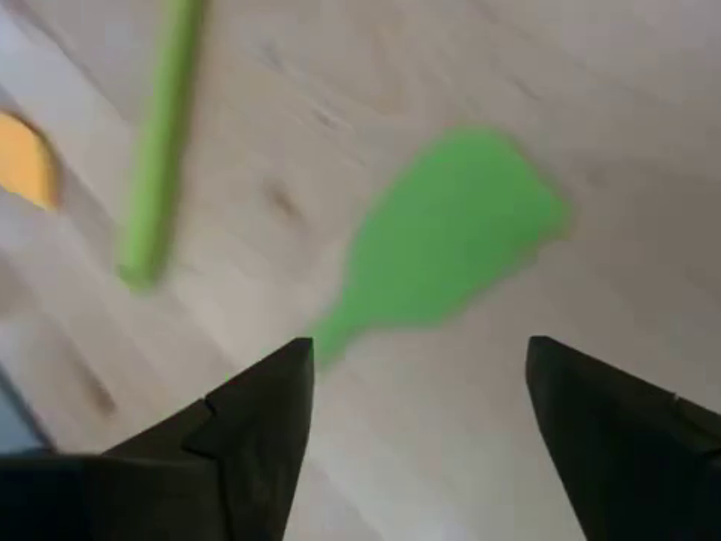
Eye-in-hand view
Q: Need to know how much deeper pixel <271, 108> is than the green spatula at <437, 248>.
A: 2.3 cm.
Q: How do pixel <105, 436> and pixel <526, 423> compare, which is closer to the camera?
A: Pixel <526, 423>.
Q: farther from camera: pixel <478, 343> or pixel <226, 340>?
A: Pixel <226, 340>.
Q: How far is pixel <398, 172> from me, looking through this camera?
A: 14.0 cm.
Q: How far apart are pixel <271, 108> and the green spatula at <437, 248> in real space, point to point?
A: 7.3 cm.
Q: How far from the camera would you say pixel <660, 90> is?
A: 10.2 cm.
